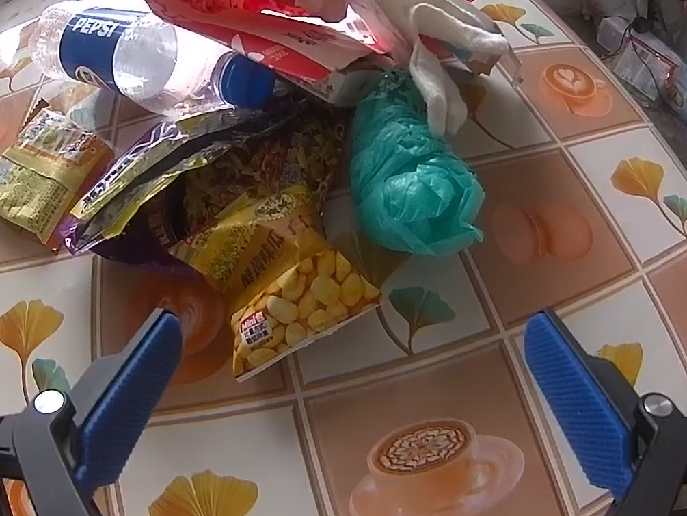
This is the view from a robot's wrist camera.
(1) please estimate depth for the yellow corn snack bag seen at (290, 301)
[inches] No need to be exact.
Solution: About 6 inches
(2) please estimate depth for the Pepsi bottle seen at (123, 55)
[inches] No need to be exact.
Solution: About 9 inches
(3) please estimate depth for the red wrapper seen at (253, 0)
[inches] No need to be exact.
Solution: About 8 inches
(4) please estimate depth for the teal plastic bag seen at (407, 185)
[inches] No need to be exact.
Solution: About 7 inches
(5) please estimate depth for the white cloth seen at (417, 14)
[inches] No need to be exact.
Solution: About 8 inches
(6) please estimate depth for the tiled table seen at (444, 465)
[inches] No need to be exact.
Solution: About 6 inches
